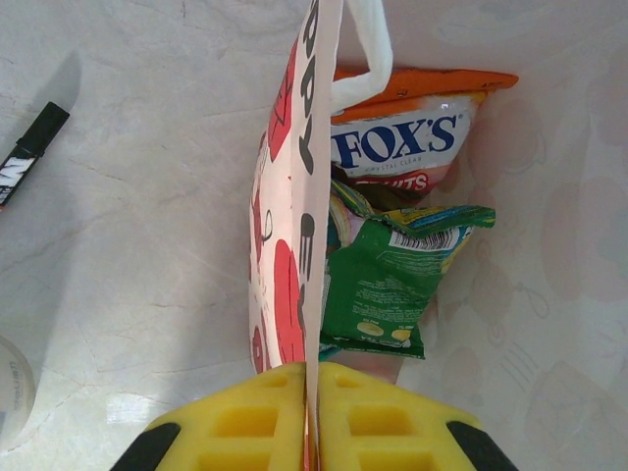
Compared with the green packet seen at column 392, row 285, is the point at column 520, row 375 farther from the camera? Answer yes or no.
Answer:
no
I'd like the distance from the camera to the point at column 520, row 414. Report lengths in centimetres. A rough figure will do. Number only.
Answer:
19
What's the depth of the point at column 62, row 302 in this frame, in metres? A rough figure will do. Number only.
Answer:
0.28
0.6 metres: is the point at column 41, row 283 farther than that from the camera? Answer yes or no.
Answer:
no
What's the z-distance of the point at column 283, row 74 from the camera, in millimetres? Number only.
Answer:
321
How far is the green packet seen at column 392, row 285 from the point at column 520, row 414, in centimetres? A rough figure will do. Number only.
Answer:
9
